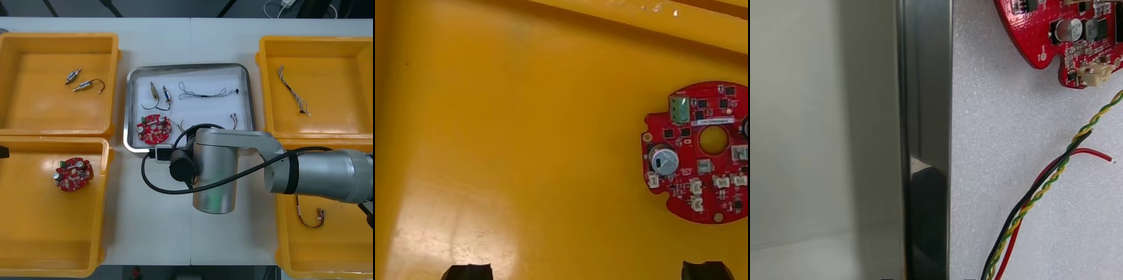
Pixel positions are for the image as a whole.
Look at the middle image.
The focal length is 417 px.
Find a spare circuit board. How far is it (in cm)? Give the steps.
Pixel: (712, 150)
Edges: (708, 81), (720, 223)
Apparent size = √((720 − 708)² + (223 − 81)²) = 143 px
Actual size ≈ 9.1 cm
Distance from the camera = focal length × actual size ÷ apparent size = 417 × 9.1 ÷ 143 = 26.5 cm
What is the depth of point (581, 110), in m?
0.27
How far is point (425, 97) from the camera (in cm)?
26.4
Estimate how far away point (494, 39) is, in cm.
25.6
